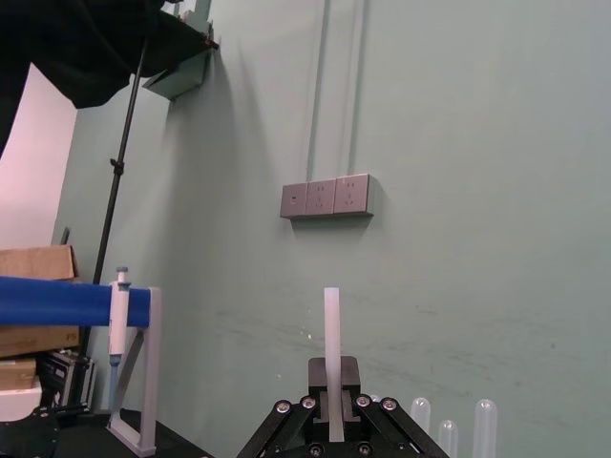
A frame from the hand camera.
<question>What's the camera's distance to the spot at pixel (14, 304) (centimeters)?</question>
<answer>53.2 centimeters</answer>
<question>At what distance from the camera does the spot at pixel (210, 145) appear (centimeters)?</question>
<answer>133.7 centimeters</answer>
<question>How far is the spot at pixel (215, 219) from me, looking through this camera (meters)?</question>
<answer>1.238 meters</answer>
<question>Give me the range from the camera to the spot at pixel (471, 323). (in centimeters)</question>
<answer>67.1 centimeters</answer>
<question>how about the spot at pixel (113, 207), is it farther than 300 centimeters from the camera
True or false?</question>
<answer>false</answer>
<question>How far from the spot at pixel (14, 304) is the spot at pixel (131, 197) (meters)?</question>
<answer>1.251 meters</answer>
